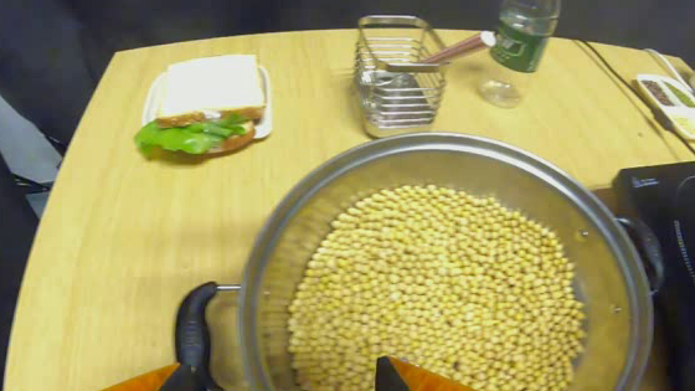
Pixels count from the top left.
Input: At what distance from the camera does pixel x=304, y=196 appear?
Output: 251 mm
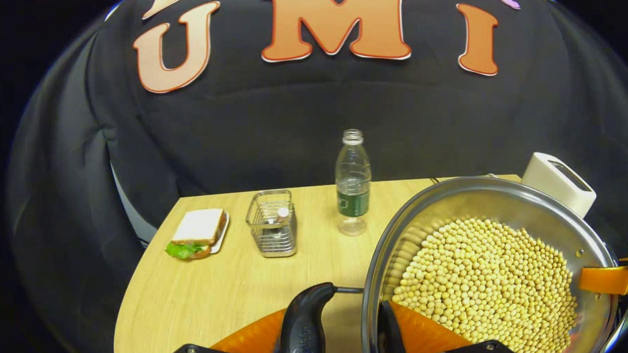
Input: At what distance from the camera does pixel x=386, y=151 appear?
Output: 626 mm
